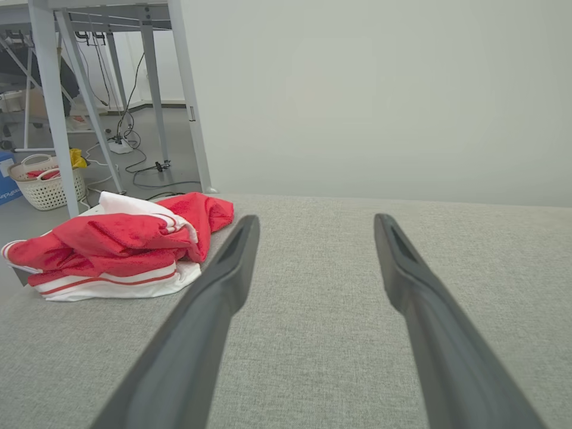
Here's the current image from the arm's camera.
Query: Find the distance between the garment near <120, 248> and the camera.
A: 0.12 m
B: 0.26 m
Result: B
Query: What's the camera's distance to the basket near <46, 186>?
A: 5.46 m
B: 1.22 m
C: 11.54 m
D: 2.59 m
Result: B
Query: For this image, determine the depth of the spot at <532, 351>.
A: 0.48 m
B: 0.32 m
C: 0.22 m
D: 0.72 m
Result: C
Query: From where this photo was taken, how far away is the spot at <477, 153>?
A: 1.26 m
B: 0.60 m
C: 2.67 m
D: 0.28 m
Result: B
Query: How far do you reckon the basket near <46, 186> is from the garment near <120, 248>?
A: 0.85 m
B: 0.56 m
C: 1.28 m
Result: C
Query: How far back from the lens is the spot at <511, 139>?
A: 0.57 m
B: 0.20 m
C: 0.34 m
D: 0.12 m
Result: A
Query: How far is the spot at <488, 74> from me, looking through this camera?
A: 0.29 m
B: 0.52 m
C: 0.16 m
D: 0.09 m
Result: B
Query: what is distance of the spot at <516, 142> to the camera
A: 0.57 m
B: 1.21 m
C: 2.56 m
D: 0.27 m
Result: A
